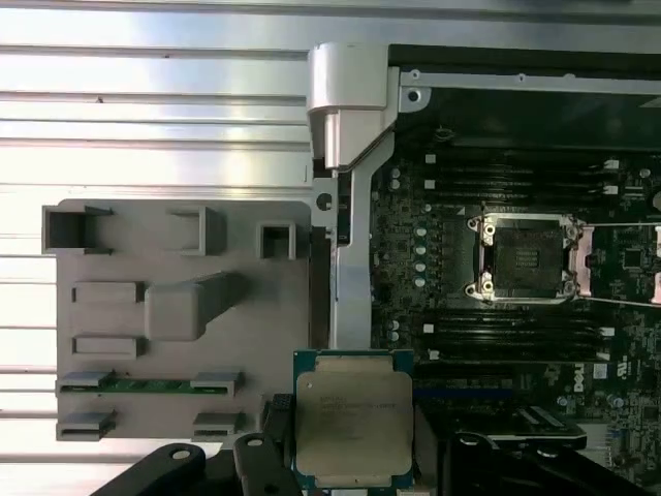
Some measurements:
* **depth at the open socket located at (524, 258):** 0.340m
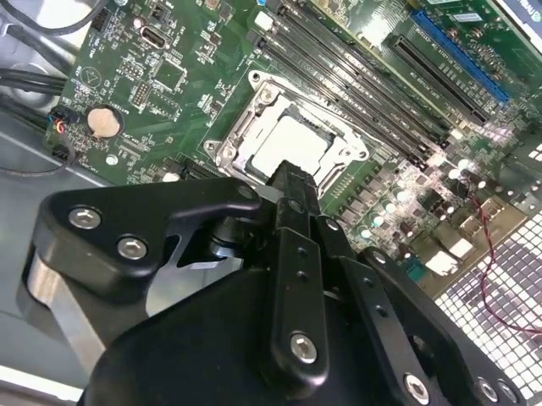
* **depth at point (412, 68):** 0.220m
